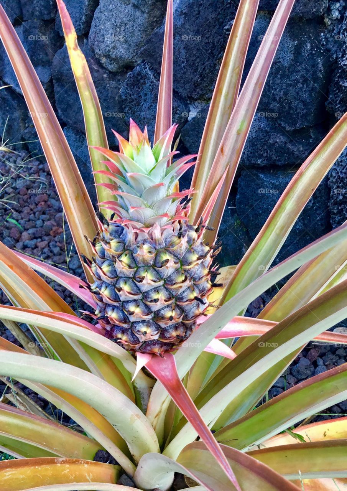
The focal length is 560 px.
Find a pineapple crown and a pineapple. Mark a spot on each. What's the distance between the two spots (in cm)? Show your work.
Pineapple crown: pixel (146, 180), depth ≈ 61.3 cm
Pineapple: pixel (148, 250), depth ≈ 61.2 cm
Offset in the image plane ≈ 7.6 cm
Depth offset = 61.3 - 61.2 = 0.1 cm
Total distance = √(offset in the image plane² + depth offset²) = √(7.6² + 0.1²) = 7.6 cm
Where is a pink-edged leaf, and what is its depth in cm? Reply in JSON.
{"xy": [60, 277], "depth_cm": 69.5}
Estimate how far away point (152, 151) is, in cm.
63.9
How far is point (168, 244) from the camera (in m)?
0.623
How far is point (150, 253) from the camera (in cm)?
61.4
